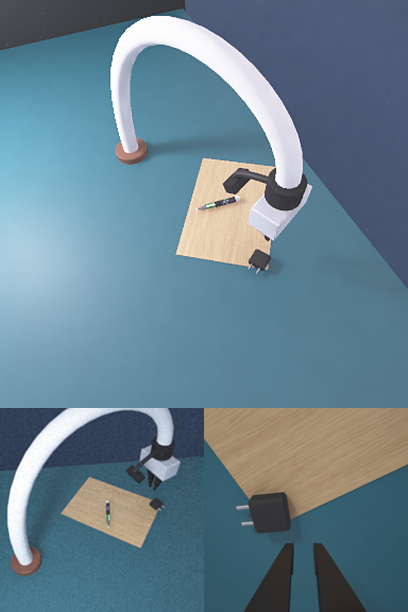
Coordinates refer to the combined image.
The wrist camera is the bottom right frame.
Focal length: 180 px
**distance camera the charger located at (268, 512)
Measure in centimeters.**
17 centimetres

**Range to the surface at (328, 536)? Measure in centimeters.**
21 centimetres

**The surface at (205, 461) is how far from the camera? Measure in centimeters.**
17 centimetres

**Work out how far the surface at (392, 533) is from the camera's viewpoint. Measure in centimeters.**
21 centimetres

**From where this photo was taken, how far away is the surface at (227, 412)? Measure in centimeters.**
15 centimetres

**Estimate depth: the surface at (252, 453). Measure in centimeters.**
16 centimetres

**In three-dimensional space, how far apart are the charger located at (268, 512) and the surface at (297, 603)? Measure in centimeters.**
17 centimetres

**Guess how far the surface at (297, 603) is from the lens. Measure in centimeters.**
27 centimetres

